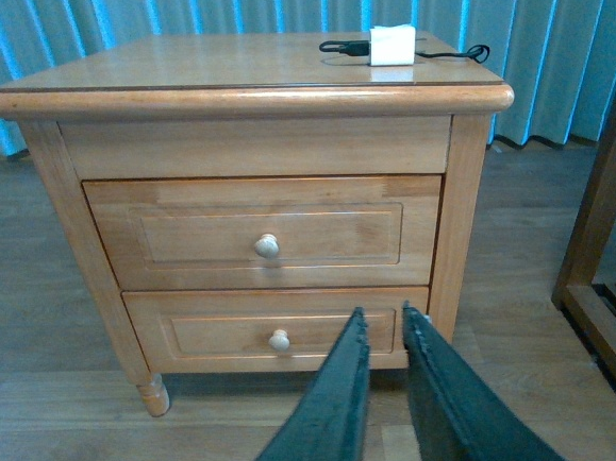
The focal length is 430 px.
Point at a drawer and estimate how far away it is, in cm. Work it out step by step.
Location: (344, 231)
Edge pixels: (101, 236), (434, 230)
Size in pixels = √((434 - 101)² + (236 - 230)²) = 333 px
Real size ≈ 36.5 cm
Distance = focal length · real size / size in pixels = 430 · 36.5 / 333 = 47.1 cm
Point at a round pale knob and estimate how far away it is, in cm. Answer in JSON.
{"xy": [280, 342], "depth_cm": 53.0}
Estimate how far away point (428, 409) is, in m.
0.075
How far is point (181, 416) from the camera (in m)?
0.646
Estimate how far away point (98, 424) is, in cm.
63.7
